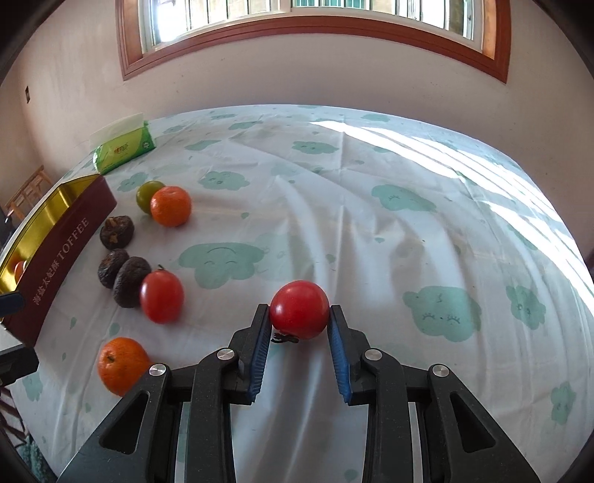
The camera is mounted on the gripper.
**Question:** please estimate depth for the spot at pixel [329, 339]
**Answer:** ~11.0 centimetres

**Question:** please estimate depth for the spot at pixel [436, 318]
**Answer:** ~13.1 centimetres

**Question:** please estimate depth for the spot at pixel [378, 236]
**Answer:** ~17.8 centimetres

